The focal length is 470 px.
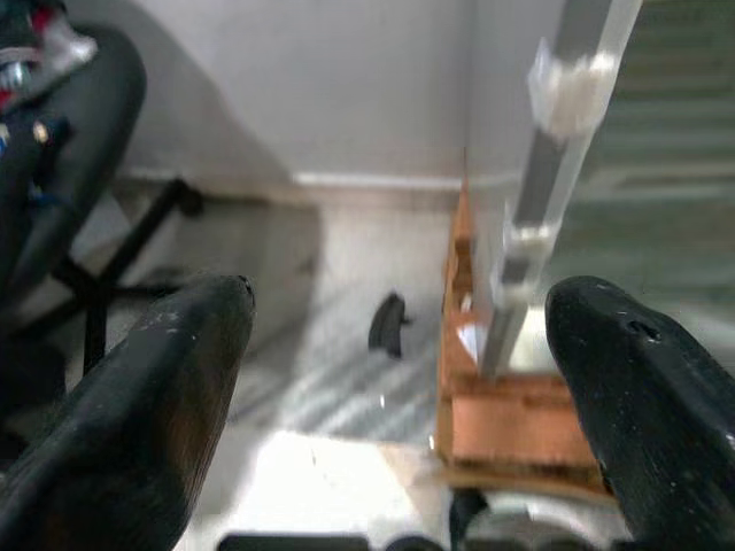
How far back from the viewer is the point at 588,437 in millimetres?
86

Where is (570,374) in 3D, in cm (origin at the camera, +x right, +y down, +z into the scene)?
(3.9, 2.0, 9.2)

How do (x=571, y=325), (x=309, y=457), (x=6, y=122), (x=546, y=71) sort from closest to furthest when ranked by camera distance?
(x=571, y=325) → (x=546, y=71) → (x=6, y=122) → (x=309, y=457)

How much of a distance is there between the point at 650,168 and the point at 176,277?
2.828 feet

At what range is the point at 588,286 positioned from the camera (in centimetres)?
9.2

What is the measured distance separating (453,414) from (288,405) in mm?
291

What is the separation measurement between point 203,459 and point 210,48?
2.598 ft

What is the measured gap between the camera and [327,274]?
0.929 metres

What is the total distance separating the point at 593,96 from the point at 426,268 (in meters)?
0.696

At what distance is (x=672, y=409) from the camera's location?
63 millimetres

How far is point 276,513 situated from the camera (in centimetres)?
73.5

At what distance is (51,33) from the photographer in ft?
1.857

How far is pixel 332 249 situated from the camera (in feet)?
3.128

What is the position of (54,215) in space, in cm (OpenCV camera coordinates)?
(-34.4, -6.6, 50.0)

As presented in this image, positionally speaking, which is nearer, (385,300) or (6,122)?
(6,122)

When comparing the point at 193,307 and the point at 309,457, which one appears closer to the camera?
the point at 193,307

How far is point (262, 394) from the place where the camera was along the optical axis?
0.834 m

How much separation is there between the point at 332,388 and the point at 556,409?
0.370 metres

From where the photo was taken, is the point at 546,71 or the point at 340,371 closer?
the point at 546,71

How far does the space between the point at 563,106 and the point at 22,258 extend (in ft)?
1.704

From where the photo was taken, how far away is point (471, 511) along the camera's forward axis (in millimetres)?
686

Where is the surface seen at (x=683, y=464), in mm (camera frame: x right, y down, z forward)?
(41, 25, 61)

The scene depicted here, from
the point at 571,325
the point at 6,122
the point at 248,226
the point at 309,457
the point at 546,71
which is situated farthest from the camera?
the point at 248,226
